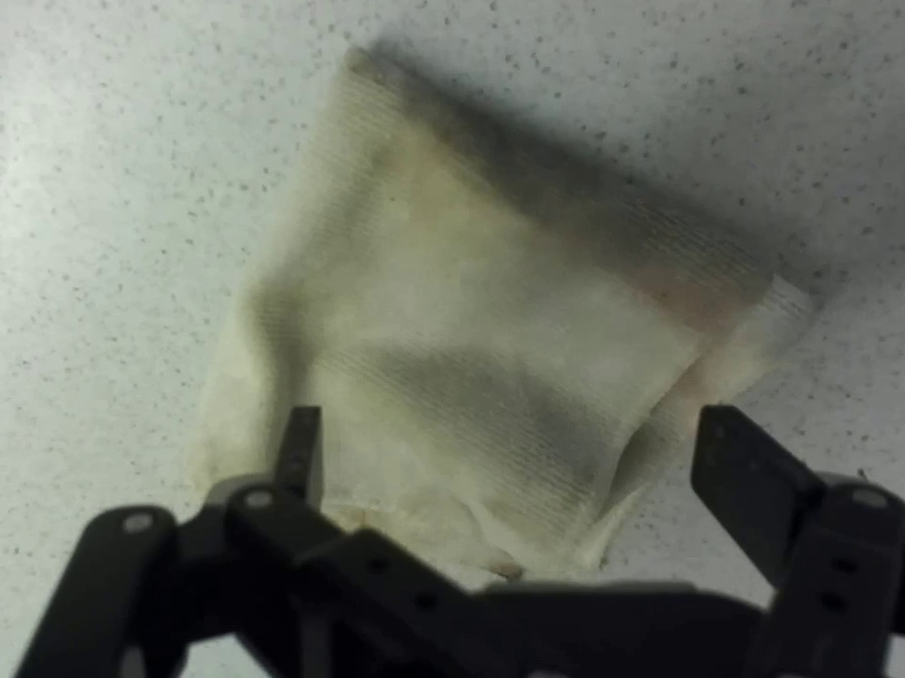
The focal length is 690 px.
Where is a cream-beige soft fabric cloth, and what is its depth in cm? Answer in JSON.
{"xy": [509, 316], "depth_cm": 21.1}
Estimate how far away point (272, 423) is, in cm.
21.2
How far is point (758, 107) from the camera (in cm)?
19.3
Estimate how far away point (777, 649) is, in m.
0.074
